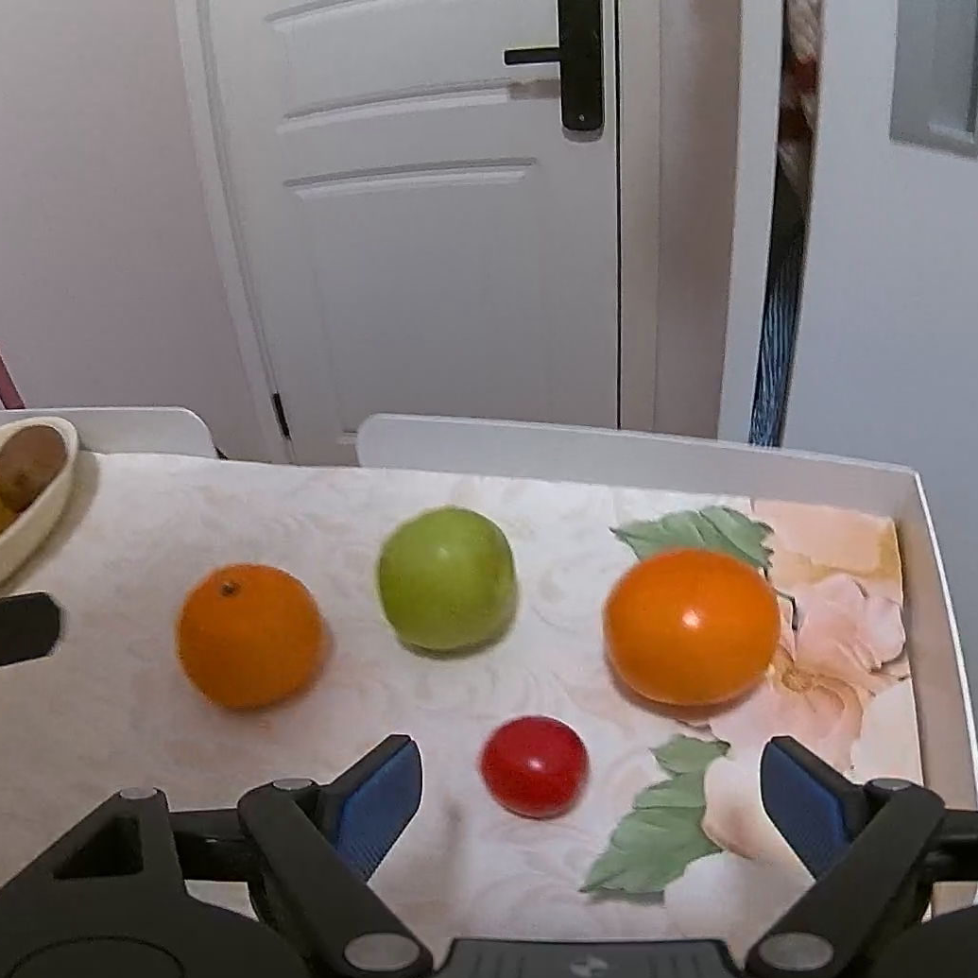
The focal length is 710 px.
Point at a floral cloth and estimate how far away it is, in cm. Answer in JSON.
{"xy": [351, 530], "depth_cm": 33.1}
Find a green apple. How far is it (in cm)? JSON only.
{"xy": [447, 577], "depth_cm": 24.5}
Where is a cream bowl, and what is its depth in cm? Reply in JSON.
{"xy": [34, 530], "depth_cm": 31.1}
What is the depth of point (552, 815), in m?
0.214
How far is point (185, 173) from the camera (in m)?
1.041
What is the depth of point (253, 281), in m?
1.250
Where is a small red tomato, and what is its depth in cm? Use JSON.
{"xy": [535, 766], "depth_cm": 20.9}
